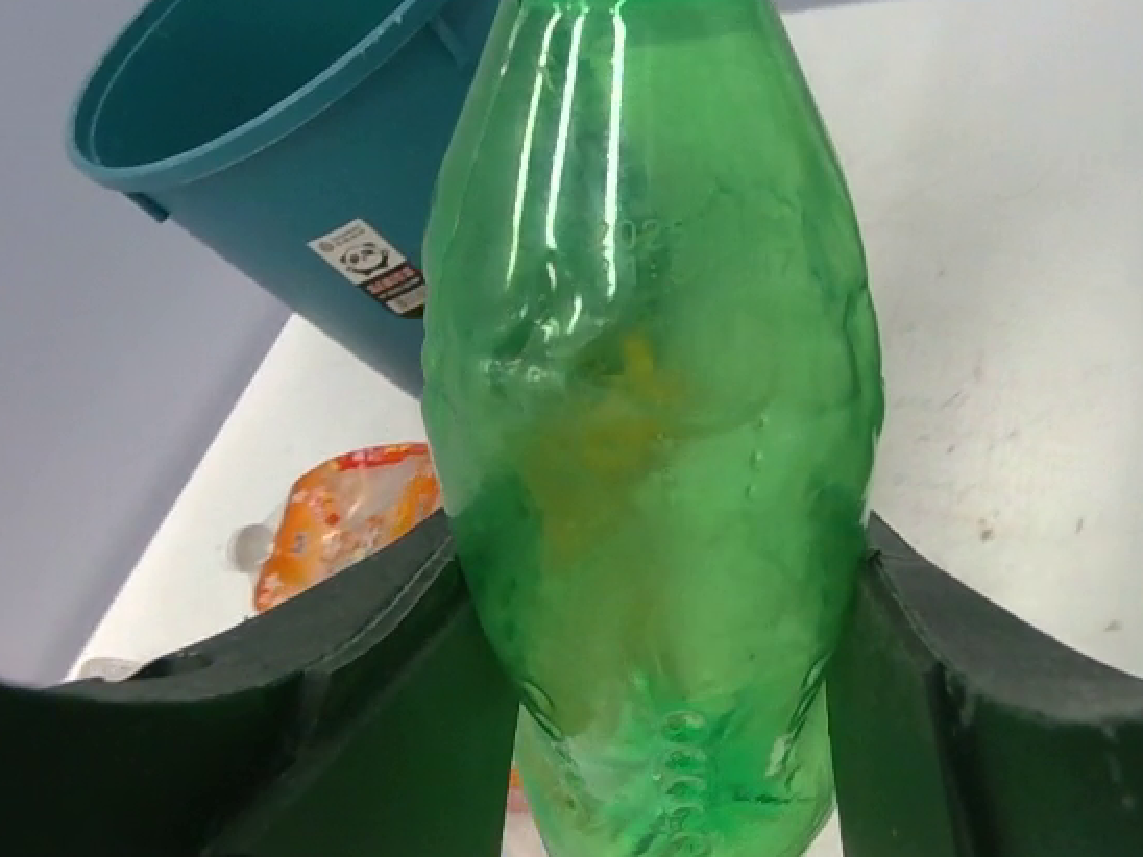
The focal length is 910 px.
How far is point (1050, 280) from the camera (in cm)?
50.2
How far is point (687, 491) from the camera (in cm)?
9.2
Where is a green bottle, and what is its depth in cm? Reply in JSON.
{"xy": [653, 407], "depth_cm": 8.8}
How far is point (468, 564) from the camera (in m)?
0.106
